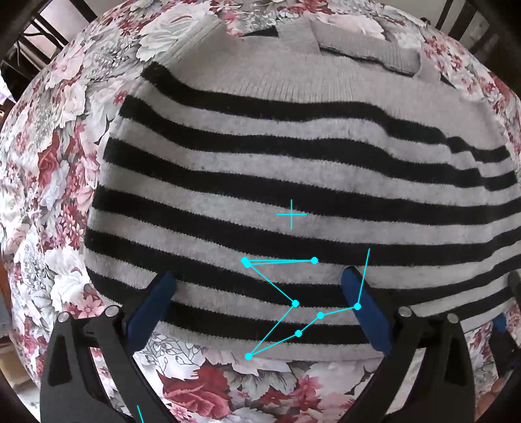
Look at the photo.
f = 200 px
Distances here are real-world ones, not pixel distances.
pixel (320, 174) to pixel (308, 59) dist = 10.9 cm.
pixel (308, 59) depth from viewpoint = 12.8 cm.
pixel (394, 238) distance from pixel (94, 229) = 19.6 cm.
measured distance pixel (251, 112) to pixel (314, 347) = 15.7 cm.
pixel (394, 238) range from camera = 10.3 cm.
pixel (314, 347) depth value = 9.7 cm.
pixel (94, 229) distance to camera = 10.1 cm.
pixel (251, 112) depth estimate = 12.2 cm.
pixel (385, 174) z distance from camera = 10.5 cm.
